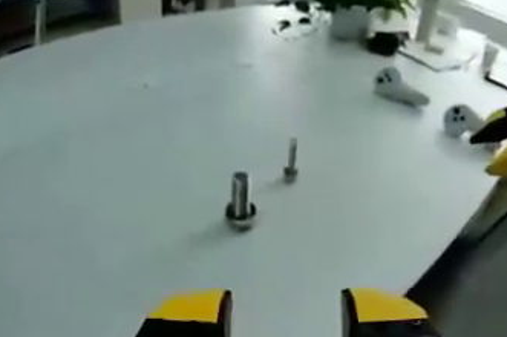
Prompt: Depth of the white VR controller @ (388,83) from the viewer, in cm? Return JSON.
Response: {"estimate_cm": 67.4}

